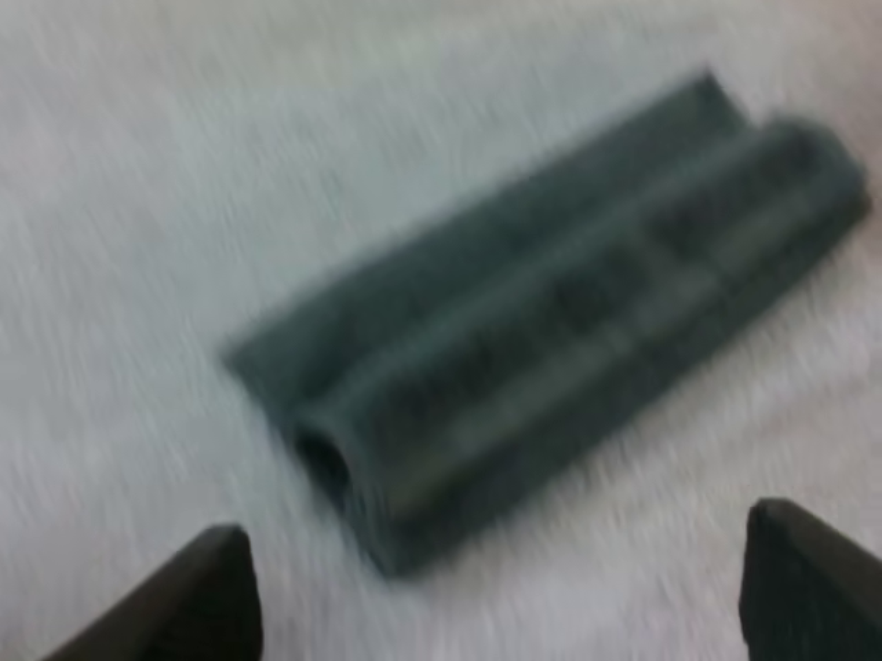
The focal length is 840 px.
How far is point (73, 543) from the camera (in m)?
0.294
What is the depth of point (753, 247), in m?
0.403
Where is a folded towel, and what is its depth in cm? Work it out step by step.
Location: (551, 346)
Edge pixels: (490, 194), (644, 405)
Apparent span = √((644 - 490)² + (405 - 194)²) = 261 px
True span ≈ 11.7 cm
Depth = focal length × true span / apparent span = 840 × 11.7 / 261 = 37.7 cm
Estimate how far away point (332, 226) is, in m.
0.359
